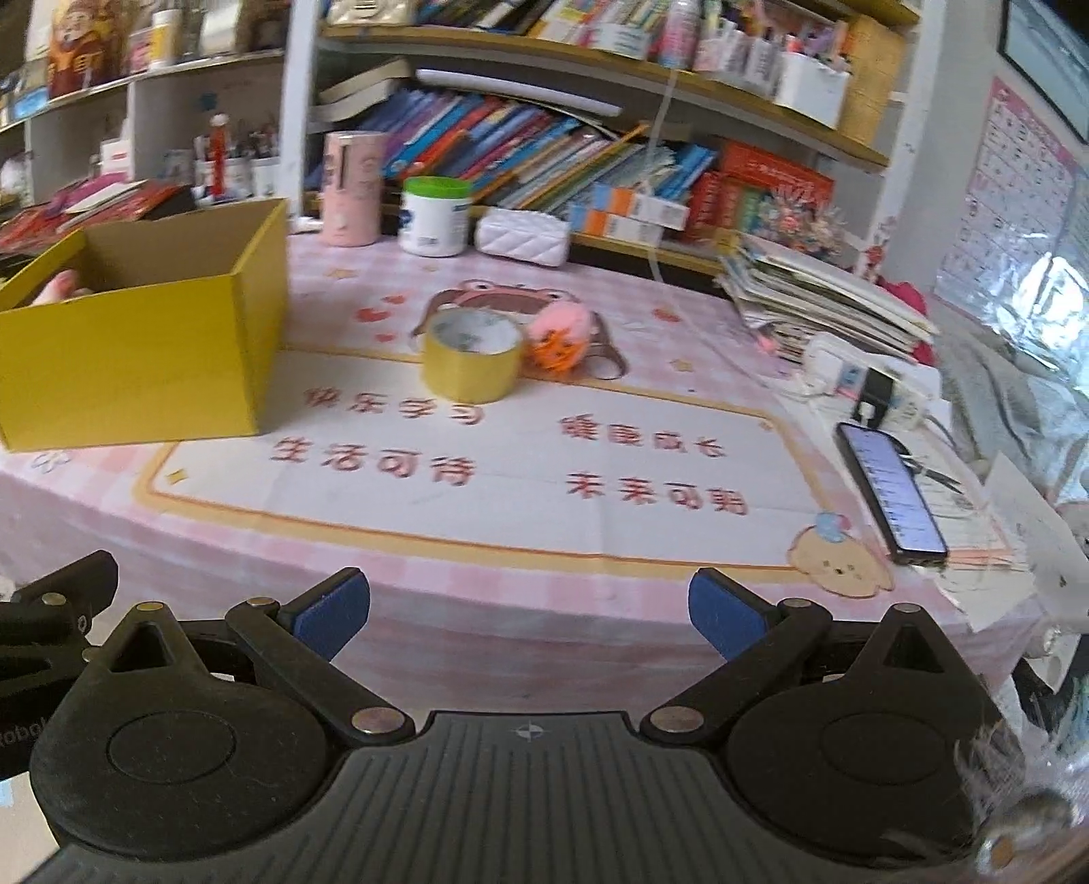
Input: Tell me how wide the yellow tape roll is. Give it in mm. No need to be exact. Tell me briefly.
Output: 75 millimeters, roughly.
Input: quick check: the yellow box @ (168, 354) or the small white box @ (815, 90) closer to cam? Tell me briefly.
Output: Going with the yellow box.
Input: What's the depth of the yellow tape roll in this frame (mm)? No need to be exact. Tell me briefly.
Output: It's roughly 431 millimeters from the lens.
